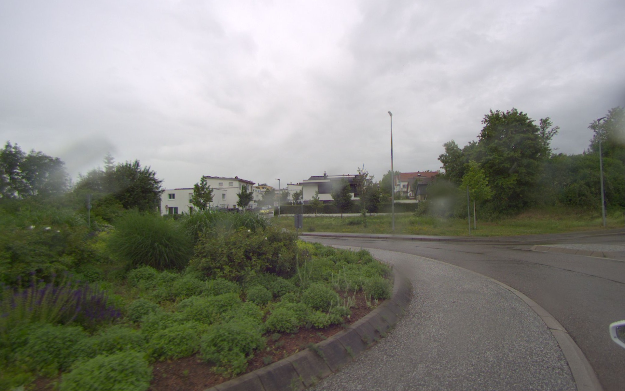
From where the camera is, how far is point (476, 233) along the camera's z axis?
68.7ft

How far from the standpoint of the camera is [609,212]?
27512 mm

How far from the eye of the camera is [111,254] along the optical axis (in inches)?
239

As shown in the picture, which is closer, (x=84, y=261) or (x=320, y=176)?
(x=84, y=261)

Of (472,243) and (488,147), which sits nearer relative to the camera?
(472,243)

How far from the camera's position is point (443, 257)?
34.1 ft

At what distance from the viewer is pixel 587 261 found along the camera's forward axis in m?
9.63

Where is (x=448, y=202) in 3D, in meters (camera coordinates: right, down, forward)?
(18.26, 0.56, 43.91)

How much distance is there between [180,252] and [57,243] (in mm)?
1954

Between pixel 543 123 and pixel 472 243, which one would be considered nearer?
pixel 472 243

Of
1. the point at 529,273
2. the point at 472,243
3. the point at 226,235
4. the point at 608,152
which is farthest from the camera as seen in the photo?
the point at 608,152

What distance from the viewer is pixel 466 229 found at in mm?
23395

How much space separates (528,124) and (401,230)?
19.6 meters

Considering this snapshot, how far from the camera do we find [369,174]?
2839 cm

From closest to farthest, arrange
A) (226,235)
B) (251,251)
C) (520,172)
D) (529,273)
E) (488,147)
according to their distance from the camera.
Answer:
1. (251,251)
2. (226,235)
3. (529,273)
4. (520,172)
5. (488,147)

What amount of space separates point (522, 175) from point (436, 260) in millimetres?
26067

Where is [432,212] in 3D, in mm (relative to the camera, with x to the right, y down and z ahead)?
(14278, 1699, 39002)

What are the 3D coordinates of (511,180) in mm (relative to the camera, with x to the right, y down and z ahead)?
(17805, -1492, 29053)

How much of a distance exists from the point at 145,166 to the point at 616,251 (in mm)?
42624

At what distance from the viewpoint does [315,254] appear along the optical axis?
9.26 m

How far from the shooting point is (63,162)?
3682cm

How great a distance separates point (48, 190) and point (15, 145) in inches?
293

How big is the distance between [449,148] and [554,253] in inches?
1460
